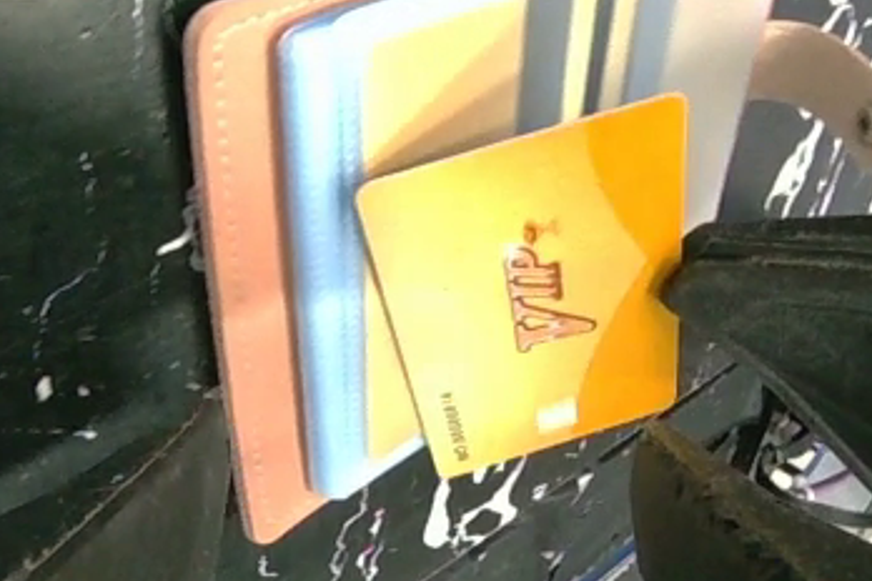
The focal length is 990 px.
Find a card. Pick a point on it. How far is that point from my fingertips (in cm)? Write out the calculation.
Where the fingertips would meet: at (423, 435), depth ≈ 14.9 cm
Card: at (522, 254), depth ≈ 16.8 cm
Ahead = object depth - fingertip depth = 16.8 - 14.9 = 1.9 cm
Right of the fingertips ≈ 1.7 cm
Down from the fingertips ≈ -2.8 cm
Straight-line distance = √(ahead² + right² + down²) = √(1.9² + 1.7² + (-2.8)²) = 3.8 cm
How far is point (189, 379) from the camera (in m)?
0.163
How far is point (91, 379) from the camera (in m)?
0.148
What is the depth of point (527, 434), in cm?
20.6
